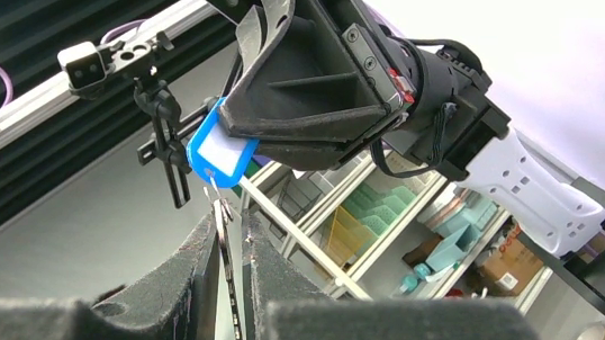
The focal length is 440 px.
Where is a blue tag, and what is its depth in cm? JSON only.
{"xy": [219, 157], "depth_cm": 16.5}
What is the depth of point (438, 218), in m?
2.22
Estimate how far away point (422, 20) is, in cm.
62.5
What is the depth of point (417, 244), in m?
2.42
